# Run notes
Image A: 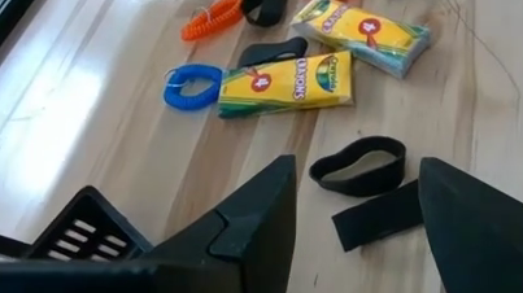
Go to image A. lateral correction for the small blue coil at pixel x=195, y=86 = left
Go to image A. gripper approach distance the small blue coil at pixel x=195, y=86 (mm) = 222
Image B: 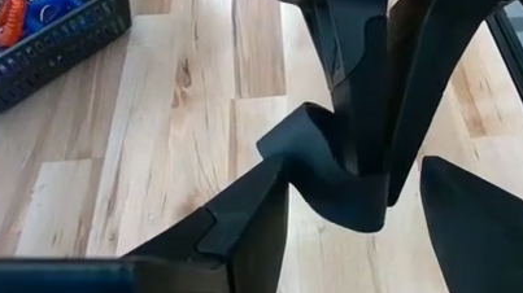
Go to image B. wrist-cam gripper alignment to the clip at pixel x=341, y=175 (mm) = left by 4 and up by 2
